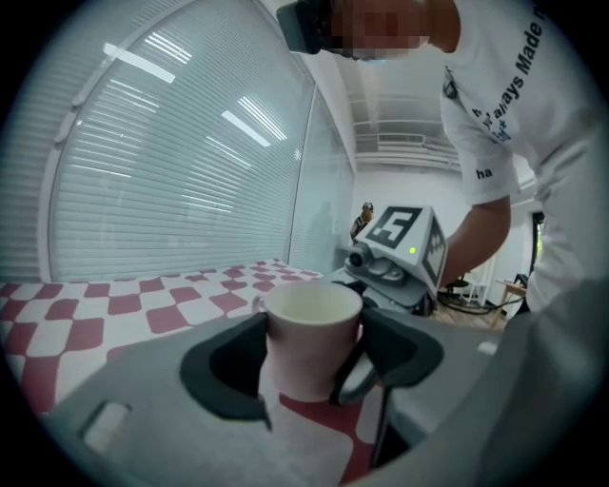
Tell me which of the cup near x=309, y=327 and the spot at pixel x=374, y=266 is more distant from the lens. spot at pixel x=374, y=266
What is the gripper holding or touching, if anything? The gripper's jaws are around a light-colored mug.
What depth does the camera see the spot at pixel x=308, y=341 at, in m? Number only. 0.067
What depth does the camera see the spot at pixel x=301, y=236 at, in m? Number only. 1.226
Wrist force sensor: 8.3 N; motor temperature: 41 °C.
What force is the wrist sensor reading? The wrist force sensor reads 8.3 N.
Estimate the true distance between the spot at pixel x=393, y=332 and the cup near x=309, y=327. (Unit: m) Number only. 0.044
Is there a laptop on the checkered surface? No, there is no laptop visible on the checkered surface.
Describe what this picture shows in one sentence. A fisheye view shows a light-colored mug between dark gripper jaws above a red and white checkered surface, with a person in a white T-shirt holding another device with a black and white marker on it, beside glass panels with blinds.
